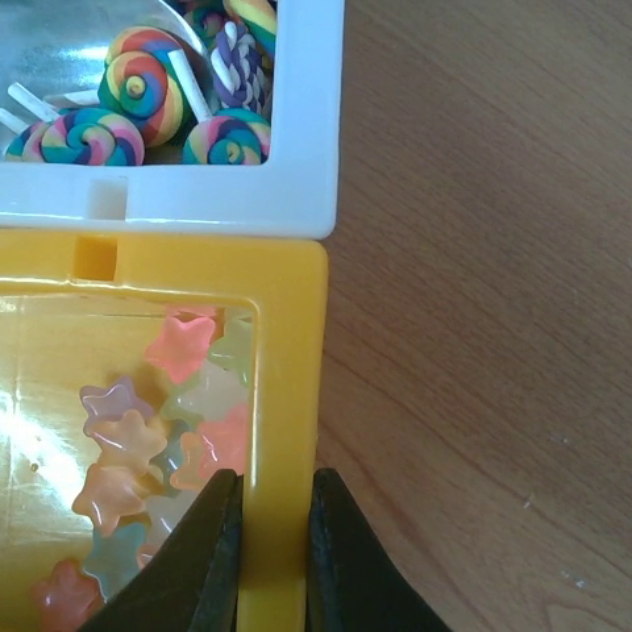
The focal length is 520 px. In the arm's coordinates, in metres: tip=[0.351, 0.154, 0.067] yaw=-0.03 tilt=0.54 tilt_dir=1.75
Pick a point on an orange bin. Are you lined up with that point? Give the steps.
Orange bin: pixel (285, 356)
Going straight down, the gripper lands at: (277, 497)
Offset right in the image ≈ 0.003 m
Offset up in the image ≈ 0.026 m
Image right, in the arm's axes = (cos(yaw), sin(yaw)) = (cos(-0.03), sin(-0.03)) = (1.000, -0.030)
Image up, in the arm's axes = (-sin(yaw), cos(yaw)) = (0.030, 1.000)
Move = offset right × image right + offset up × image up = 0.003 × (1.000, -0.030) + 0.026 × (0.030, 1.000) = (0.004, 0.026) m
Target = tip + move = (0.351, 0.154) + (0.004, 0.026) = (0.355, 0.180) m
Length of the move = √(0.004² + 0.026²) = 0.026 m
Lined up (within 0.02 m)? 0.026 ≥ 0.02, so no
